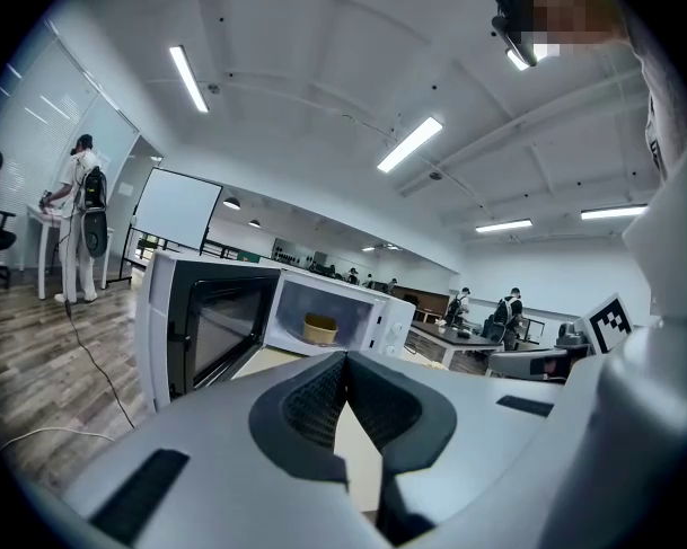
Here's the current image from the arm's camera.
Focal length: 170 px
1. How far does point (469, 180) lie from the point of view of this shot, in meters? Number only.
2.58
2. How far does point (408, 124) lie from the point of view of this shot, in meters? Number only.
1.97
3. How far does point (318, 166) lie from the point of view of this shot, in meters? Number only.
2.94
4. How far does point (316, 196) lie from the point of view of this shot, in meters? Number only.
3.04
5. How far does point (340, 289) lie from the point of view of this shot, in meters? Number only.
0.48
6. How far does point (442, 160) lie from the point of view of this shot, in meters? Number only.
2.37
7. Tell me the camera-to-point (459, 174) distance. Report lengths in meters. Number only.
2.52
